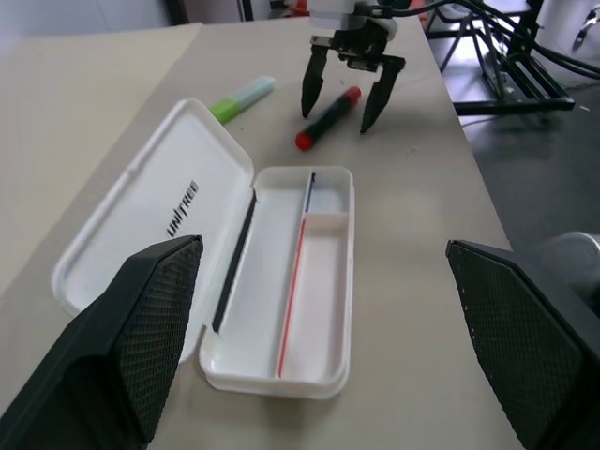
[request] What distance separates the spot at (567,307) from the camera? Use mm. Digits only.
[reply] 63
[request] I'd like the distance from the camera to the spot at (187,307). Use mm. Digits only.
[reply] 92
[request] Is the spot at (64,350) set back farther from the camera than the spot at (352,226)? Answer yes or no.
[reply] No.
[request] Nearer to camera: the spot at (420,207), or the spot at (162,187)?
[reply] spot at (162,187)
